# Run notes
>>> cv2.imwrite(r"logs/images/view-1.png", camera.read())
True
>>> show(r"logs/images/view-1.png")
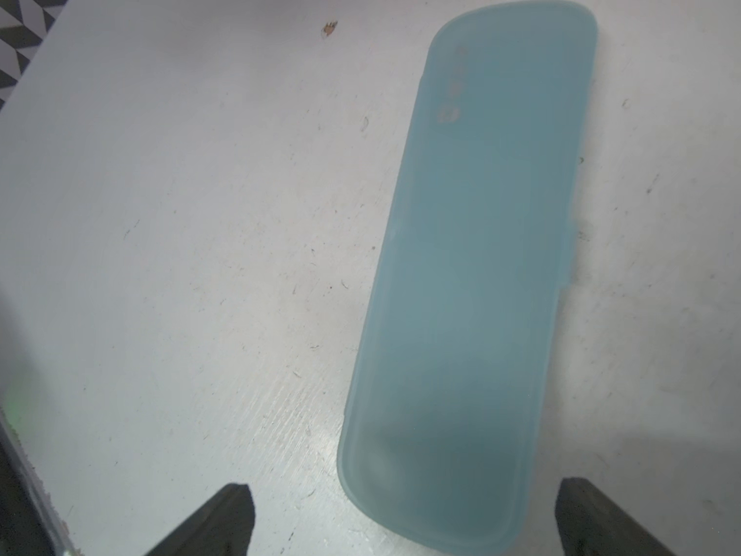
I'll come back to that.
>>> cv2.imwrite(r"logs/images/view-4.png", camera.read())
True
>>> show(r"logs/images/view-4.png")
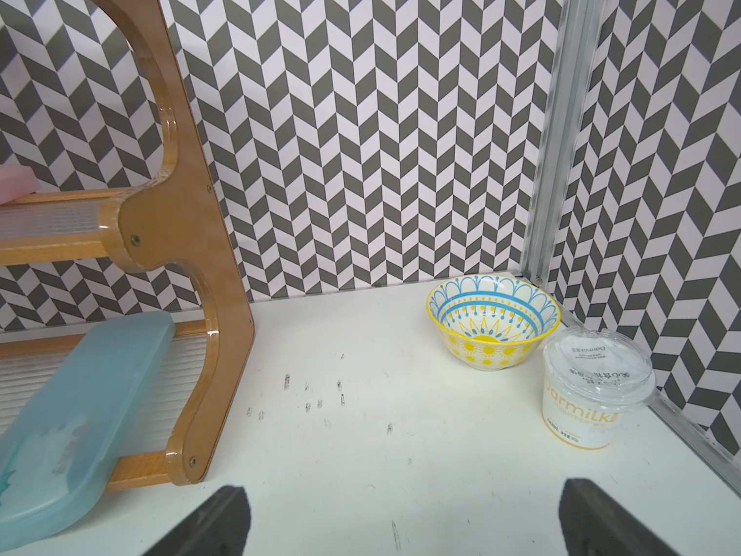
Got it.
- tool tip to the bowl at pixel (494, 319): 29.8 cm
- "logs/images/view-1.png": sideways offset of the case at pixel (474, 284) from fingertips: right 3.6 cm
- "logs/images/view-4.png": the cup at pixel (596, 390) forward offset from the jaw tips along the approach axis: 11.5 cm
